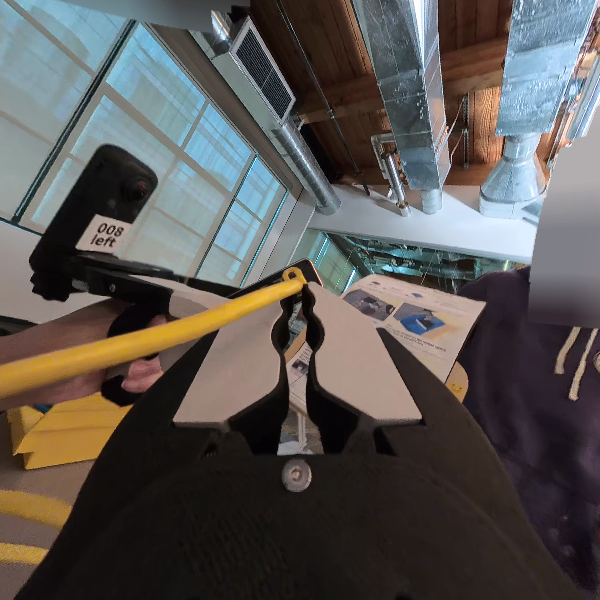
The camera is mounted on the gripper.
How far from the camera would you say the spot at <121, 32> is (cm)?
Somewhere near 211.9 centimeters.
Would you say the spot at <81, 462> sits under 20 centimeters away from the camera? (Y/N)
N
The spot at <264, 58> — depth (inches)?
Its depth is about 83.0 inches.
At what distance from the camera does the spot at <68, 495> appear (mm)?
279 millimeters, roughly.
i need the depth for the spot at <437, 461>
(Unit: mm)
Looks like 56 millimeters.
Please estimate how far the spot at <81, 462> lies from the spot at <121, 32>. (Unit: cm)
Looks like 328.2 centimeters.
